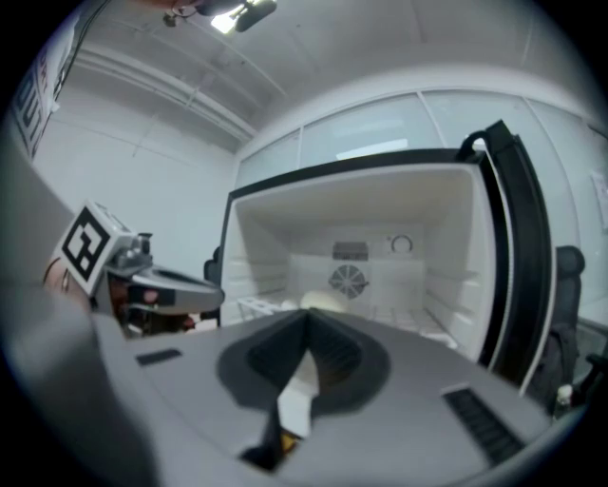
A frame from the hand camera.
- Tell me: pixel 187,261 or pixel 211,162, which is nearer the camera?
- pixel 187,261
- Camera-to-pixel 248,171 range? Roughly is fine. Don't use digits.
- one hundred fifty-seven centimetres
- Which would the camera see as farther away: pixel 255,172 or pixel 401,257?
- pixel 255,172
